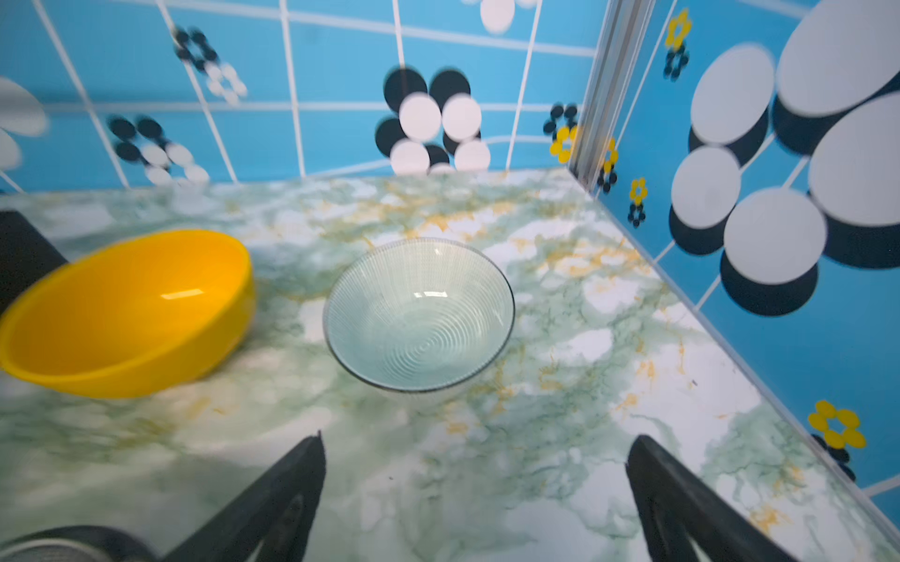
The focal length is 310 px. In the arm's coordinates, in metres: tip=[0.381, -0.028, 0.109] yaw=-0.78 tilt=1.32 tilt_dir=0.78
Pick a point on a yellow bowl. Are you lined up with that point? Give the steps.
Yellow bowl: pixel (131, 311)
Where the gripper would land if lowered straight down: (456, 534)
Offset right in the image ≈ -0.224 m
Offset up in the image ≈ 0.102 m
Image right, in the arm's axes = (cos(yaw), sin(yaw)) = (cos(-0.78), sin(-0.78)) = (0.711, -0.703)
Image up, in the arm's axes = (-sin(yaw), cos(yaw)) = (0.703, 0.711)
Move = offset right × image right + offset up × image up = -0.224 × (0.711, -0.703) + 0.102 × (0.703, 0.711) = (-0.088, 0.230) m
Goal = tip + move = (0.381, -0.028) + (-0.088, 0.230) = (0.293, 0.202) m
Length of the move = √((-0.088)² + 0.230²) = 0.246 m
Lined up (within 0.02 m)? 0.246 ≥ 0.02, so no
